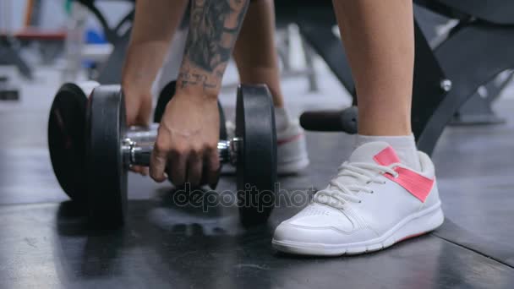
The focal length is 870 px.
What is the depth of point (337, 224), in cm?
113.3
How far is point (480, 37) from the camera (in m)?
1.452
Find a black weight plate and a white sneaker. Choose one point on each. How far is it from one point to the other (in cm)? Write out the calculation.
Black weight plate: at (106, 156), depth ≈ 117.8 cm
White sneaker: at (365, 206), depth ≈ 116.3 cm
Offset in the image plane ≈ 35.5 cm
Depth offset = 117.8 - 116.3 = 1.5 cm
Straight-line distance = √(offset in the image plane² + depth offset²) = √(35.5² + 1.5²) = 35.5 cm
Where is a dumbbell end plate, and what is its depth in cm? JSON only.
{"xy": [254, 154], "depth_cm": 120.3}
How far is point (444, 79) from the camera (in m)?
1.415
